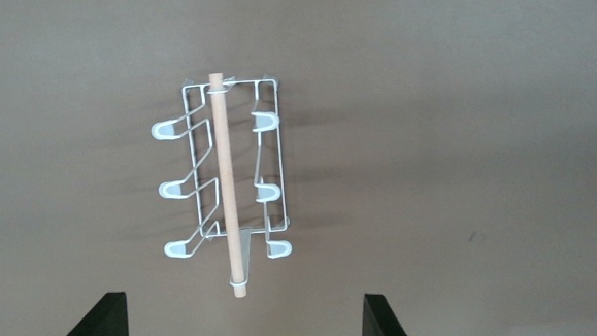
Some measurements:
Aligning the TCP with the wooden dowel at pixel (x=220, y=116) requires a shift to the left.
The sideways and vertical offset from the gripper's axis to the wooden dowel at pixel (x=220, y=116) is 41 mm to the left and 92 mm up.
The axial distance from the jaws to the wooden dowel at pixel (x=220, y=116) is 251 mm.
